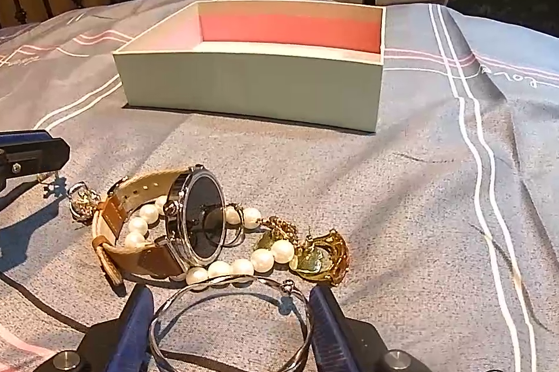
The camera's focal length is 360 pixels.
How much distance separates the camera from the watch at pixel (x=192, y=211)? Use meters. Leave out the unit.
0.142
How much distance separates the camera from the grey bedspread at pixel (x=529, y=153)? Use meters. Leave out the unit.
0.175
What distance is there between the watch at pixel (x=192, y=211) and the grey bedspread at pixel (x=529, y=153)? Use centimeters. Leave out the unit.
21.6
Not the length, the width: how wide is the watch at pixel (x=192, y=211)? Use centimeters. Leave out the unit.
5.9
